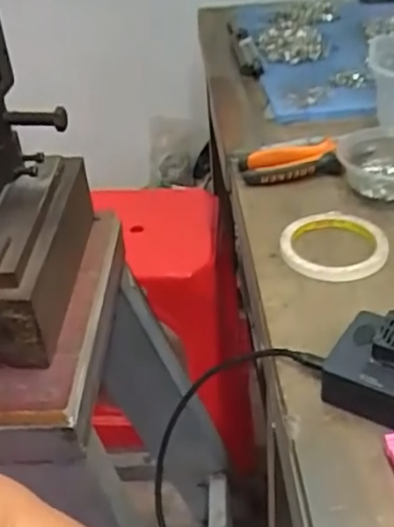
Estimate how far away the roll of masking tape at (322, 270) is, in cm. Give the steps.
Edges: (279, 247), (389, 247)
Physical size: about 10.2 cm
Size in pixels = 389 - 279 = 110 px
Focal length: about 650 px
Depth = focal length * physical size / size in pixels = 650 * 10.2 / 110 = 60.3 cm
